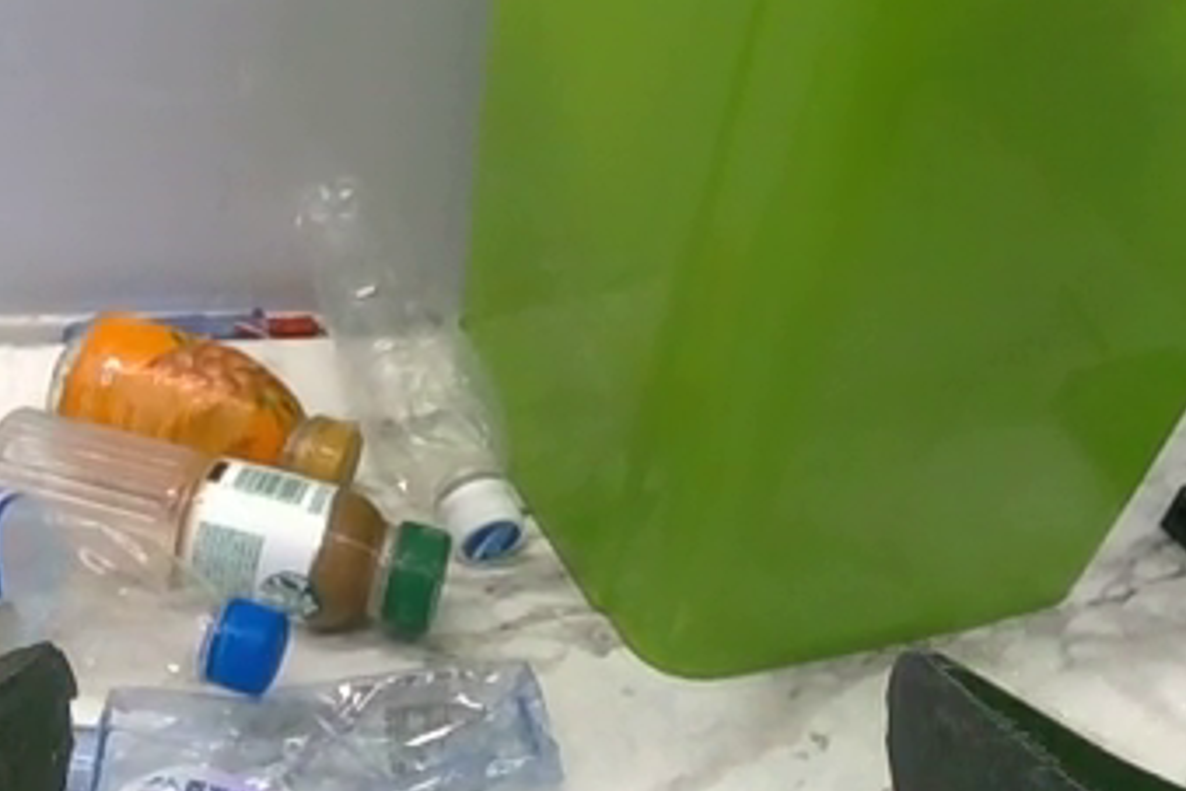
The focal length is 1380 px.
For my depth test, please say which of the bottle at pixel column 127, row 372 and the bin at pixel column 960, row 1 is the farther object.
the bottle
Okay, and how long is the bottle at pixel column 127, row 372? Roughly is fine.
12 cm
